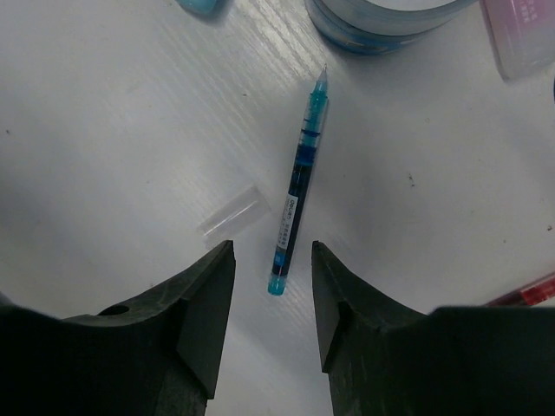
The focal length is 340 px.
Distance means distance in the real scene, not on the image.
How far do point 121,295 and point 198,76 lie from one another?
0.138m

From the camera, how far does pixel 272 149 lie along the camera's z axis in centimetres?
17.3

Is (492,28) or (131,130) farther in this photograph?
(131,130)

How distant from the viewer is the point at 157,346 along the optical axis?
63mm

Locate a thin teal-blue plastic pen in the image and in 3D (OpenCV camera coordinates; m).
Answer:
[299, 173], at (0.007, -0.016, 0.171)

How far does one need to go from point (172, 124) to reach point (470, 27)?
14.8 cm

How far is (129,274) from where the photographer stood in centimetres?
20.2

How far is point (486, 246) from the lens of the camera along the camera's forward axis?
180 millimetres

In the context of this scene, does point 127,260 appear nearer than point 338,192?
No

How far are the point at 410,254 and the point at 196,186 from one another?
0.121 m

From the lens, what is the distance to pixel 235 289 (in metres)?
0.199

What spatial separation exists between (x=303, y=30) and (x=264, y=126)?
0.156 ft

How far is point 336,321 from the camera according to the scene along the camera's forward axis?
0.075m

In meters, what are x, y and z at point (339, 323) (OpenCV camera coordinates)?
(0.012, 0.025, 0.073)

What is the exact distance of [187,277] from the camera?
100 millimetres

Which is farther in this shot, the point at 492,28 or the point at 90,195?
the point at 90,195

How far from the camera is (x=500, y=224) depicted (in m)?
0.176

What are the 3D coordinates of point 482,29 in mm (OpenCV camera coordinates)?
(88, -79, 150)
